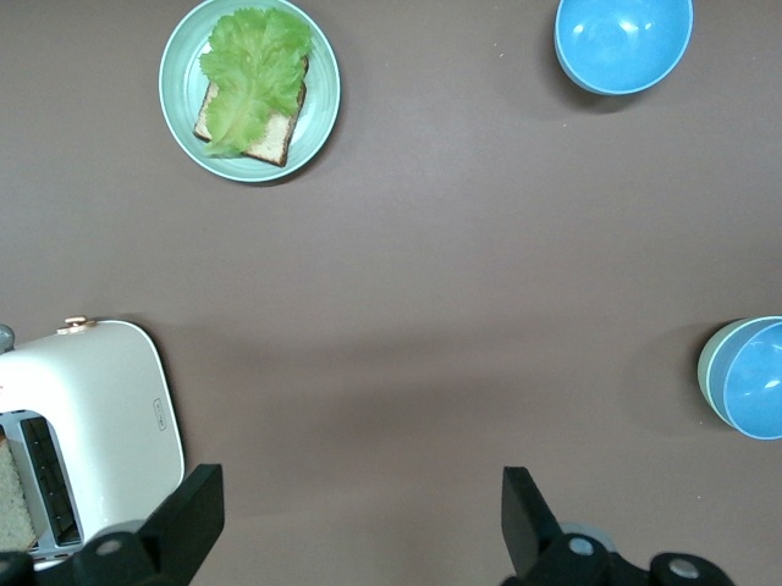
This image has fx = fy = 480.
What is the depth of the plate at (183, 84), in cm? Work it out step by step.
True size ≈ 20.0 cm
Opposite edges: (159, 90), (340, 90)
Size in the image = 340 − 159 = 181 px
Distance = focal length × true size / size in the image = 480 × 20.0 / 181 = 53.0 cm
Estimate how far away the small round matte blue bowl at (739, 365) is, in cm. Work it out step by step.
True size ≈ 12.0 cm
Opposite edges: (739, 321), (739, 430)
Size in the image = 430 − 321 = 109 px
Distance = focal length × true size / size in the image = 480 × 12.0 / 109 = 52.8 cm
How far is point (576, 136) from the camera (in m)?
0.53
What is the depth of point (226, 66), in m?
0.50
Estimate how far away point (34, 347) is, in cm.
46.0
